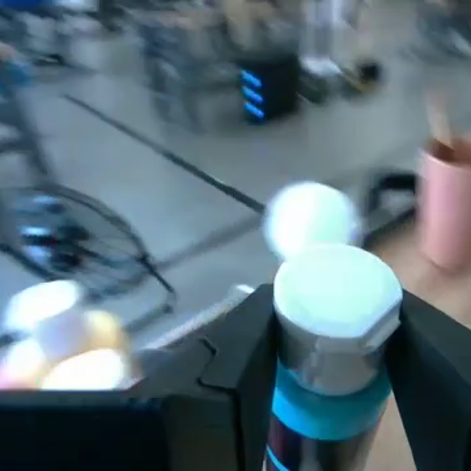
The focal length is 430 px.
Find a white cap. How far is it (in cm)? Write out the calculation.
Position in the image: (338, 295)
Opposite edges: (274, 298), (401, 298)
Size in the image = 401 - 274 = 127 px
True size ≈ 2.7 cm
Distance from the camera = focal length × true size / size in the image = 430 × 2.7 / 127 = 9.1 cm
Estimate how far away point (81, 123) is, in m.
3.813
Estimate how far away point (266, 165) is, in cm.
289.2
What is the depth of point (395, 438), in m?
0.294
